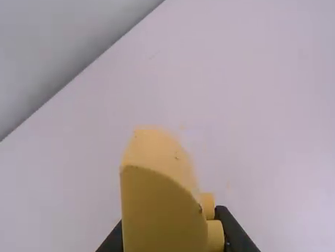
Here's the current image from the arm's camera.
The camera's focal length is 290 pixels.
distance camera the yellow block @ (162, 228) 0.062 metres
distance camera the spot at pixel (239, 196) 0.250 metres
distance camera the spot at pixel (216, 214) 0.087 metres
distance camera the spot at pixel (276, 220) 0.236 metres
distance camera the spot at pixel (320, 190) 0.233 metres
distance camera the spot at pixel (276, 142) 0.256 metres
